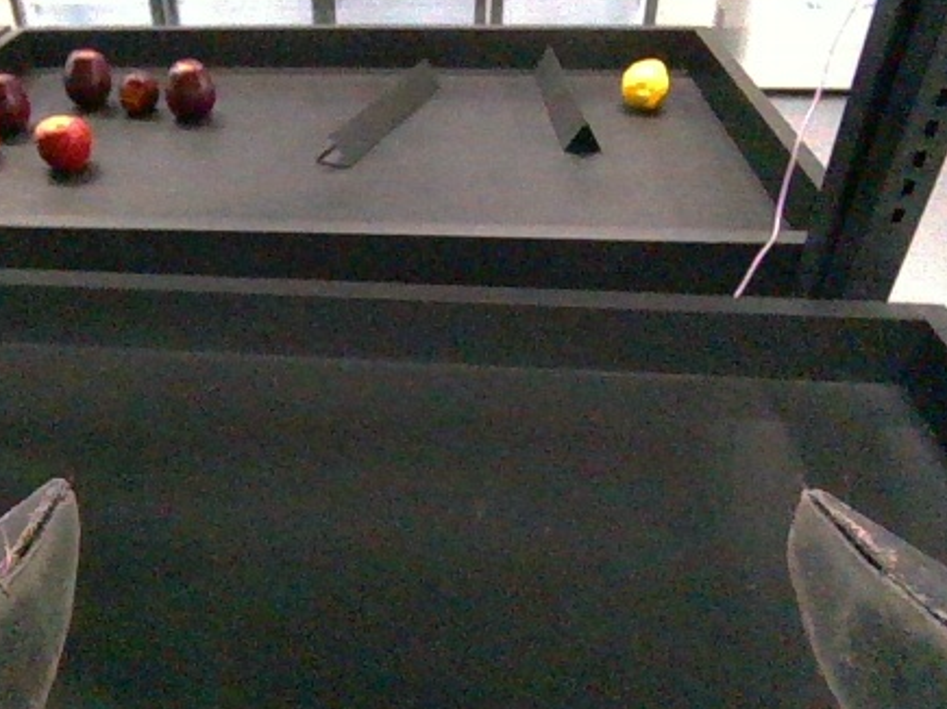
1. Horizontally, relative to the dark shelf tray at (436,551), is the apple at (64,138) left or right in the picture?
Left
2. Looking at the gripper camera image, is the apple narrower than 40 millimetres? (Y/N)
N
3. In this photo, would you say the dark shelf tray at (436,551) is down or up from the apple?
Down
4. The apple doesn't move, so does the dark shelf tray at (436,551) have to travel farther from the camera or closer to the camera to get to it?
Farther
